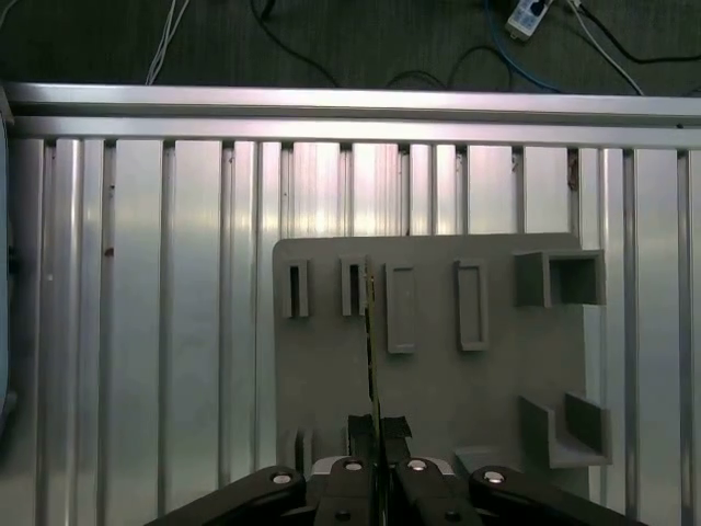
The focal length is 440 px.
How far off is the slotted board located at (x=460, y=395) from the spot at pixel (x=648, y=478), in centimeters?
14.7 centimetres.
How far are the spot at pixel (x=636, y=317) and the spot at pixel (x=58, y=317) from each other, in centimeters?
39.4 centimetres.
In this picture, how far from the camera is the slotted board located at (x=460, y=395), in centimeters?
28.7 centimetres.
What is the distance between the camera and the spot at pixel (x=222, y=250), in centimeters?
29.2 centimetres.
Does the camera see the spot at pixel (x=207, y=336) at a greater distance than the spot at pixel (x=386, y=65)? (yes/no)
No.
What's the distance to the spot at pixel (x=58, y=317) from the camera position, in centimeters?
28.5 centimetres.
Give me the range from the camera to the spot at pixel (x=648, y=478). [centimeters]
29.6 centimetres.
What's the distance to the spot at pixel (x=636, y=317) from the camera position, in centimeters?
30.0 centimetres.
